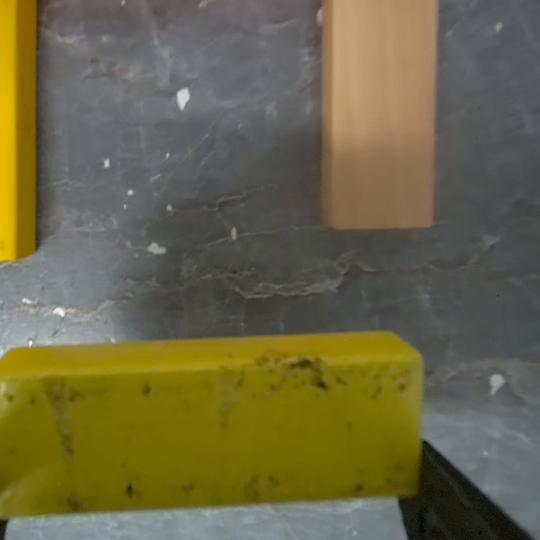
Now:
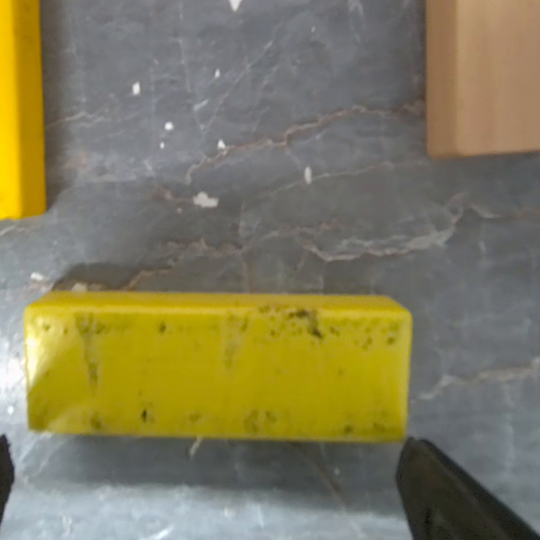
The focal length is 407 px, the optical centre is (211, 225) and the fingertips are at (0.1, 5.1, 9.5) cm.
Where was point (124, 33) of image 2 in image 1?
[98, 122]
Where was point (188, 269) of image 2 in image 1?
[142, 300]
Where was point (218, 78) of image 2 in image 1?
[168, 159]
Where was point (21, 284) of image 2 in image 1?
[14, 306]
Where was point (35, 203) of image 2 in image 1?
[27, 248]
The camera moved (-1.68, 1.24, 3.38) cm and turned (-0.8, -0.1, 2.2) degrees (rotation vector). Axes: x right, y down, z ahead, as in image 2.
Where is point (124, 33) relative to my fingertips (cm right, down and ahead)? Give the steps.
In image 1: (98, 122)
Lens distortion: small
Corrected for the turn = (98, 122) rotated by (0.8, 0.1, -2.2) degrees = (94, 120)
Disparity in y = 120 − 33 = 87 px
Pixels from centre = 120 − 225 = -105 px
Depth = (focal length × move down − pixels from centre × move ahead) / disparity = (407 × 1.24 − (-105) × 3.38) / 87 = (504.68 − (-354.9)) / 87 = 859.58 / 87 = 9.9 cm
Right of the camera ≈ -2.1 cm
Down from the camera ≈ -4.4 cm
Offset = (right, down, depth) − fingertips = (-2.1, -4.4, 9.9) − (0.1, 5.1, 9.5) = (-2.2, -9.5, 0.4) cm
Between the fingers? no
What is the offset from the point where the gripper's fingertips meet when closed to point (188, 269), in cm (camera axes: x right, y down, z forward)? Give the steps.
In image 1: (142, 300)
Lens distortion: small
Corrected for the turn = (142, 300) rotated by (0.8, 0.1, -2.2) degrees = (146, 297)
Disparity in x = 146 − 188 = -42 px
Pixels from centre = 146 − 211 = -65 px
Depth = (focal length × move right − pixels from centre × move ahead) / disparity = (407 × (-1.68) − (-65) × 3.38) / (-42) = (-683.76 − (-219.7)) / (-42) = -464.06 / (-42) = 11.0 cm
Right of the camera = (x − centre x) × depth / focal length = (188 − 211) × 11.0 / 407 = -0.6 cm
Down from the camera = (y − centre y) × depth / focal length = (269 − 225) × 11.0 / 407 = 1.2 cm
Offset = (right, down, depth) − fingertips = (-0.6, 1.2, 11.0) − (0.1, 5.1, 9.5) = (-0.7, -3.9, 1.5) cm
Between the fingers? no
